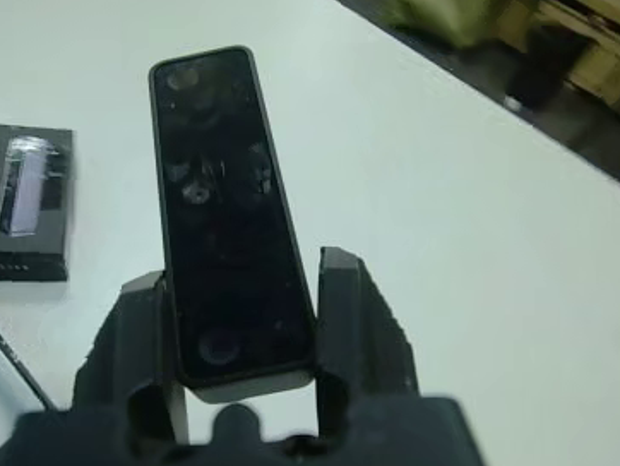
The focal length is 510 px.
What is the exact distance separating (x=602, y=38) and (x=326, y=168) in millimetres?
2436

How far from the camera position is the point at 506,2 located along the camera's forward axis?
97.82 inches

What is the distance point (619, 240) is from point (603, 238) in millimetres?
16

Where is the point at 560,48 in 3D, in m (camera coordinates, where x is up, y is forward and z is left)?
(0.745, 2.314, -1.018)

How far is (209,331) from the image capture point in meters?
0.102

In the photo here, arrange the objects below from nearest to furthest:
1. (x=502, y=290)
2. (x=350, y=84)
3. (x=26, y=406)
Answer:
(x=26, y=406), (x=502, y=290), (x=350, y=84)

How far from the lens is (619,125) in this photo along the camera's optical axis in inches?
95.44

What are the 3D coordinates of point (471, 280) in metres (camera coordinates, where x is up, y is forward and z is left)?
(-0.036, 0.391, -0.119)

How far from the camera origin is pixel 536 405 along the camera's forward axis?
1.075 feet

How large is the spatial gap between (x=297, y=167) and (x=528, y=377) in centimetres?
22.8

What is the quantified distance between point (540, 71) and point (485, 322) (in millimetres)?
2234

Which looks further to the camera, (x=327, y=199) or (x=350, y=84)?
(x=350, y=84)

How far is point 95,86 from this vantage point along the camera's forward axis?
42.2 centimetres

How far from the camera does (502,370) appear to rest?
13.31 inches

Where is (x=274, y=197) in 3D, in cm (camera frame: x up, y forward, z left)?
(0.8, 11.5, 0.8)

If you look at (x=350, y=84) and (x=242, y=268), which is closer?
(x=242, y=268)

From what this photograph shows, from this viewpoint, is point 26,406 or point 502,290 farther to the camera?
point 502,290

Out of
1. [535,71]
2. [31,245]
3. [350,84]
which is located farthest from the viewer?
[535,71]

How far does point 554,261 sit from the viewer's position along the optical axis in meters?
0.432

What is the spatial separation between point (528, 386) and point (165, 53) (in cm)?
41.1

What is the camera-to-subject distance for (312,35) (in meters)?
0.592

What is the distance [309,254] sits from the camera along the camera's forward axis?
14.19 inches

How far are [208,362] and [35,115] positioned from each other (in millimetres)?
354
